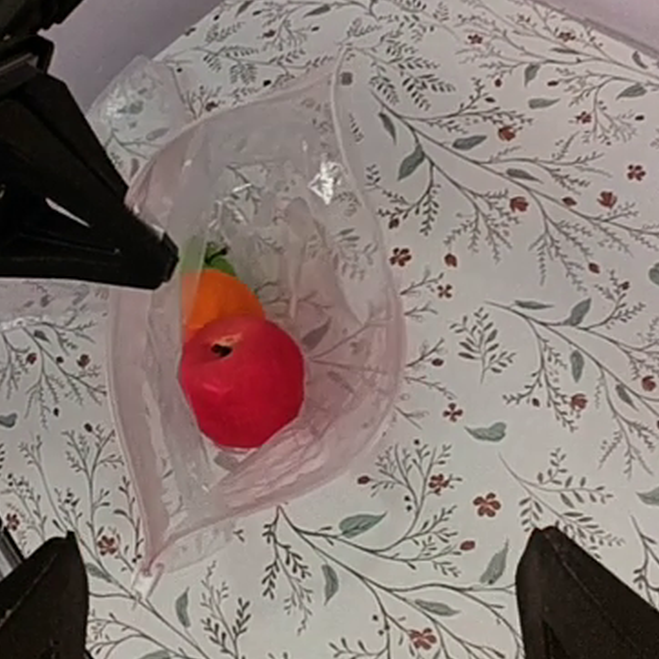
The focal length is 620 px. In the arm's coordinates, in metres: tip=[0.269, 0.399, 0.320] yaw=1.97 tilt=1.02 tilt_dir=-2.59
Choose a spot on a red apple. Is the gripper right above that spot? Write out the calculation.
Red apple: at (243, 381)
Going straight down, the gripper lands at: (421, 585)
Error right in the picture ≈ -0.079 m
Error up in the picture ≈ 0.111 m
Picture right, in the arm's axes = (cos(yaw), sin(yaw)) = (cos(1.97), sin(1.97)) = (-0.389, 0.921)
Picture up, in the arm's axes = (-sin(yaw), cos(yaw)) = (-0.921, -0.389)
Move = error right × picture right + error up × picture up = -0.079 × (-0.389, 0.921) + 0.111 × (-0.921, -0.389) = (-0.072, -0.116) m
New position = tip + move = (0.269, 0.399) + (-0.072, -0.116) = (0.197, 0.283) m
Length of the move = √((-0.072)² + (-0.116)²) = 0.137 m
Lined up (within 0.02 m)? 0.137 ≥ 0.02, so no
